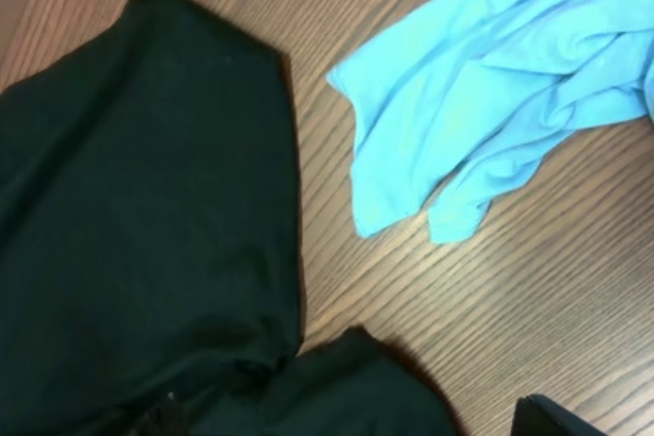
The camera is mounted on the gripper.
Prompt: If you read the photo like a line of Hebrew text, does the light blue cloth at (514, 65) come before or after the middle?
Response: before

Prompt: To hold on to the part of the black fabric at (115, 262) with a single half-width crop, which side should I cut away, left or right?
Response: right

